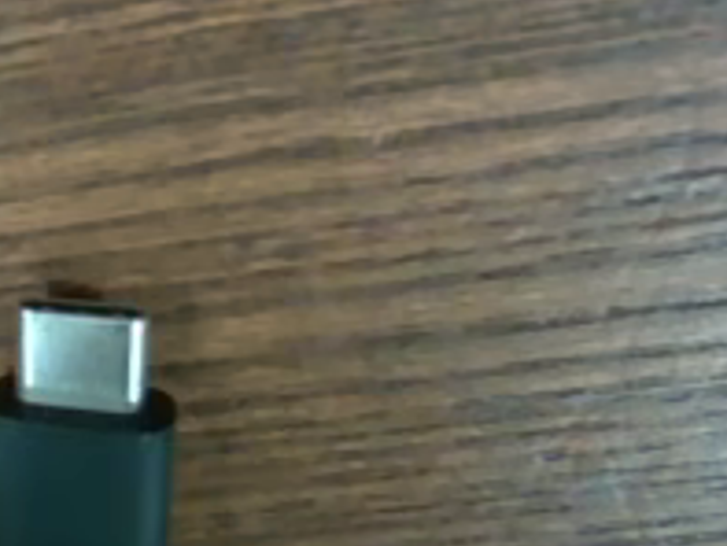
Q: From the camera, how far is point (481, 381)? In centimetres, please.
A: about 8.3 centimeters
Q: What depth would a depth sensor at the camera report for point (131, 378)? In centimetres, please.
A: about 7.5 centimeters
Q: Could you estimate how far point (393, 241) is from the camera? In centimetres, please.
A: about 7.8 centimeters
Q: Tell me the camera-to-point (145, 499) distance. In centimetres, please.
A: about 7.7 centimeters
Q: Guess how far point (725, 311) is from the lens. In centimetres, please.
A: about 8.4 centimeters
